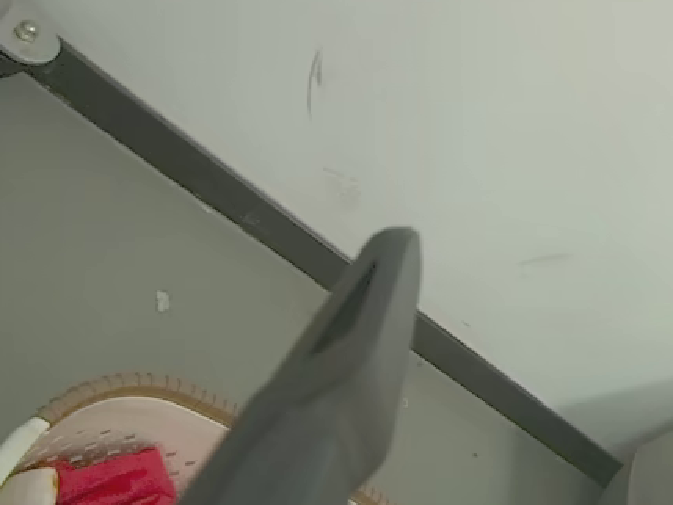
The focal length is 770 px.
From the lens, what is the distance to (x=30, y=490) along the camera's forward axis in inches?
18.59

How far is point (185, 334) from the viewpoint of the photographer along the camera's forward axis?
0.694 metres

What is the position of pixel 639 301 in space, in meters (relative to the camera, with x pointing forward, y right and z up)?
(0.718, 0.287, -0.055)

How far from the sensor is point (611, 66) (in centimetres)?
56.0

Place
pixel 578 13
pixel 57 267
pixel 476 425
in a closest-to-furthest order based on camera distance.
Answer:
pixel 578 13 → pixel 57 267 → pixel 476 425

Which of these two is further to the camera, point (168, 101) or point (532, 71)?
point (168, 101)

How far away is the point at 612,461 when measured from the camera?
35.05 inches

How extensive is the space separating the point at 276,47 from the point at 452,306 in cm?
31.0

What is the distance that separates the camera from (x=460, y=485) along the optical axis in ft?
2.603

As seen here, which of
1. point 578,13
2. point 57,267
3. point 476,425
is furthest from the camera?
point 476,425

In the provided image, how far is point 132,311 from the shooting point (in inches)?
26.69

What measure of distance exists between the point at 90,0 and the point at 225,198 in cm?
20.0

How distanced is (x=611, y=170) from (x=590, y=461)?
420 millimetres

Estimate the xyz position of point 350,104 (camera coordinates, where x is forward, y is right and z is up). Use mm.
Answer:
(655, 11, 121)

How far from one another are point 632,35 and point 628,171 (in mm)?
131

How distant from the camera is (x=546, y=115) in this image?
0.608m

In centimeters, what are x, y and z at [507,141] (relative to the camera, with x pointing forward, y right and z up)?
(63.7, 13.8, 9.0)

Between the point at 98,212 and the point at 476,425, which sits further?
the point at 476,425

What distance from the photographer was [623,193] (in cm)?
63.8

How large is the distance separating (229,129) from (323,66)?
0.112 m

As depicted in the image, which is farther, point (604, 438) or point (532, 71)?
point (604, 438)

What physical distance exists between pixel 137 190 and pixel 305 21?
21.7 centimetres

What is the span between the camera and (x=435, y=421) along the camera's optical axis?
816 mm
